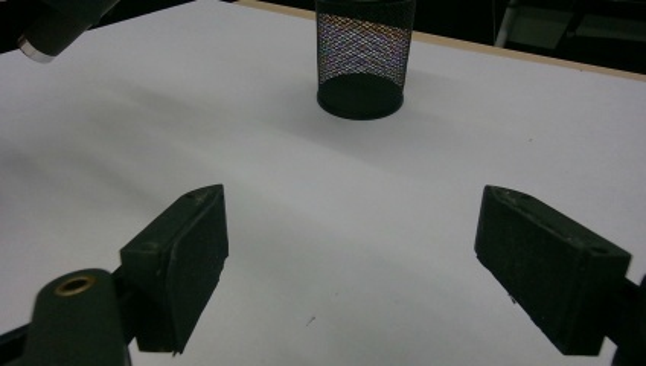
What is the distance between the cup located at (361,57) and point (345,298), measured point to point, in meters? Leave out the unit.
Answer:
0.179
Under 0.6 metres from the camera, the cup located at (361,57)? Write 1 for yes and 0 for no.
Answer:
1
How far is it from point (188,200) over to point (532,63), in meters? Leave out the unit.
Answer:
0.423
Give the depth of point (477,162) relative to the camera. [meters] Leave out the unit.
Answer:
0.249
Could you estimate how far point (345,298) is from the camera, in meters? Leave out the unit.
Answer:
0.171
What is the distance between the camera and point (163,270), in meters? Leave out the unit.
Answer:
0.062
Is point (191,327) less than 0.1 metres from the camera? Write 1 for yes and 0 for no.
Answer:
1
